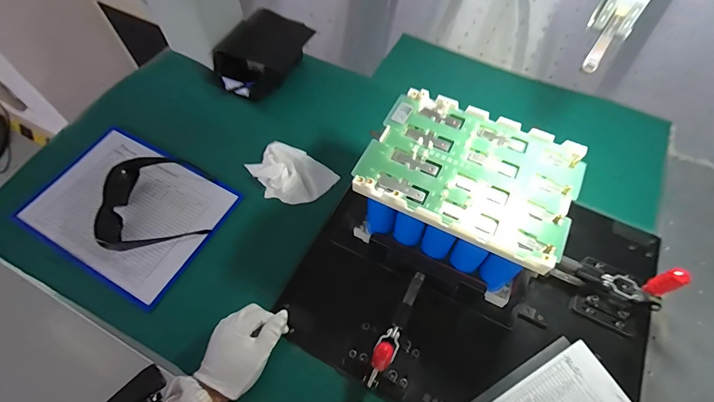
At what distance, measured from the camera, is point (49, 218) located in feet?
2.020

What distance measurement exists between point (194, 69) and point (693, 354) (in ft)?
3.024

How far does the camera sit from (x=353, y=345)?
506 mm

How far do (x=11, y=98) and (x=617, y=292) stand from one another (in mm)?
2031

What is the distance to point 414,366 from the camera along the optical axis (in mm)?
490

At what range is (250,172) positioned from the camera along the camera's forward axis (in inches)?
25.59

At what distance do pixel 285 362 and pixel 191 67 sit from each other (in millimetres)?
576

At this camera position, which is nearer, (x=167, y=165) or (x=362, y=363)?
(x=362, y=363)

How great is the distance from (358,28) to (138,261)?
1.182 meters

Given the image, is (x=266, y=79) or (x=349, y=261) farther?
(x=266, y=79)

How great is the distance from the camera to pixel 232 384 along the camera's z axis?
1.457 feet

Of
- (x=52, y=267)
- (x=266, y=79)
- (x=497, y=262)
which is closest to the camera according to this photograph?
(x=497, y=262)

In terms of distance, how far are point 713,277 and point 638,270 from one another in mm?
105

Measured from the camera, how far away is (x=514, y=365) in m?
0.494

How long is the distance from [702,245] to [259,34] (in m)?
0.831

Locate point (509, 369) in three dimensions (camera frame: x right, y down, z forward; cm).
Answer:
(20.0, 22.1, 49.2)

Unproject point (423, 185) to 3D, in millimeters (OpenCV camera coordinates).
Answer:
(81, -18, 453)

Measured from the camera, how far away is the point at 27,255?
1.864ft

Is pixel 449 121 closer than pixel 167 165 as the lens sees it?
Yes

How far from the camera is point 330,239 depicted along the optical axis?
571mm

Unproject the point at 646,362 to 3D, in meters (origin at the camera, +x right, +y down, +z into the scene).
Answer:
(0.386, 0.215, 0.501)

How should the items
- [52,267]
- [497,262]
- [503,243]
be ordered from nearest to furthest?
[503,243] → [497,262] → [52,267]

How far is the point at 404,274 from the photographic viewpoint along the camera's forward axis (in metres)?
0.522
